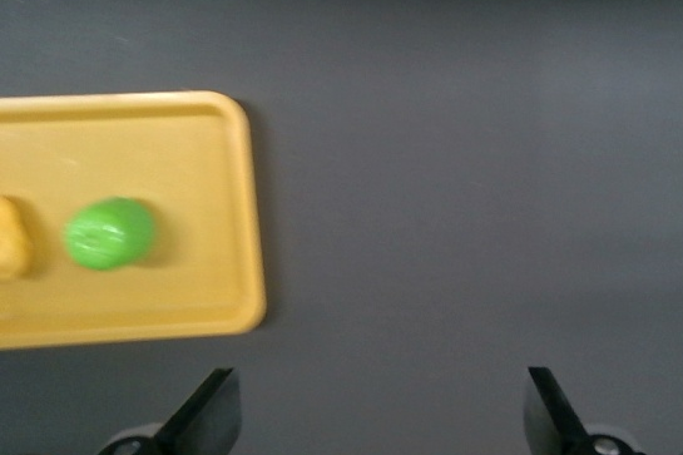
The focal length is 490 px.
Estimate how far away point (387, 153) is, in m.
0.55
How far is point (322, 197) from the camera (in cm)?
55.1
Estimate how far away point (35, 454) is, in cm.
57.3
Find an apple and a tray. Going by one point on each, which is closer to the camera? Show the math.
Apple: at (110, 235), depth ≈ 46.9 cm
Tray: at (239, 181), depth ≈ 51.9 cm
Depths: 46.9 < 51.9
Closer: apple
